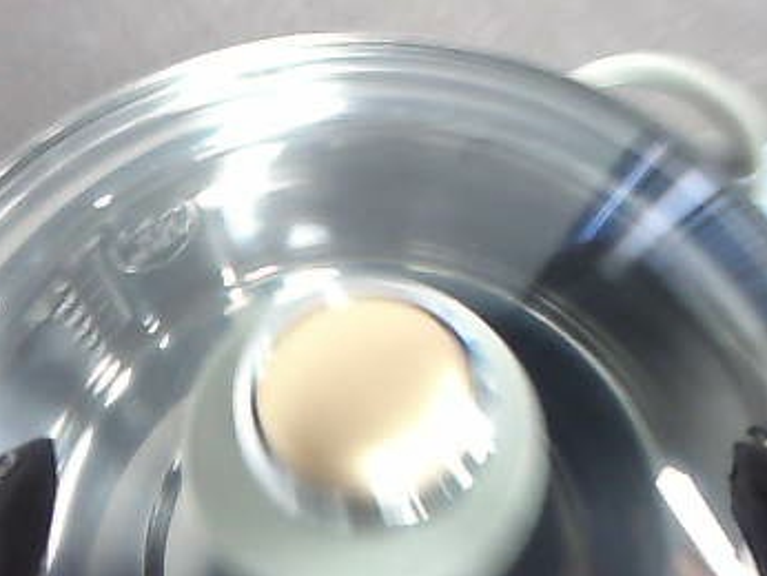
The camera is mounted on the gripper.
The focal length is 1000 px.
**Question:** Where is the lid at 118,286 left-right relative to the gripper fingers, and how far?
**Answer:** Something like 78 millimetres to the left.

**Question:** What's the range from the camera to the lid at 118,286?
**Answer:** 280 millimetres from the camera.

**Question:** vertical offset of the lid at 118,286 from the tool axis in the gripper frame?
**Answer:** Go 33 millimetres down.

